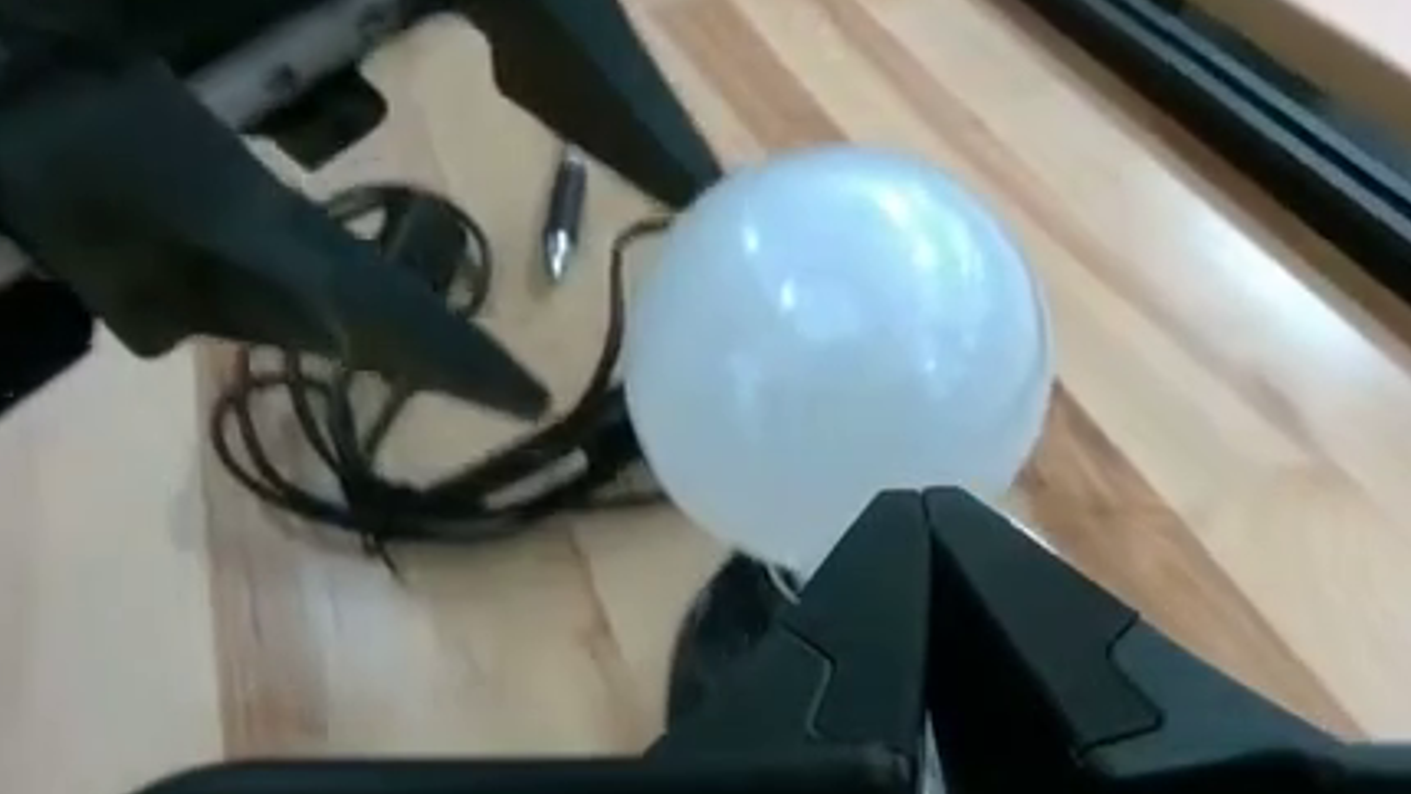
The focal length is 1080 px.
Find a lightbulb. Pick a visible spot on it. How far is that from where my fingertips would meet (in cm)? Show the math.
Where the fingertips would meet: pixel (954, 538), depth: about 10.9 cm
Lightbulb: pixel (835, 369), depth: about 12.4 cm
Forward = object depth - fingertip depth = 12.4 - 10.9 = 1.5 cm
Right of the fingertips: about -1.2 cm
Down from the fingertips: about -1.7 cm
Total distance = sqrt(forward^2 + right^2 + down^2) = sqrt(1.5^2 + (-1.2)^2 + (-1.7)^2) = 2.6 cm
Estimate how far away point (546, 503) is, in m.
0.287
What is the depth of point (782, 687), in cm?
6.6
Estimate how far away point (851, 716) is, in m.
0.063
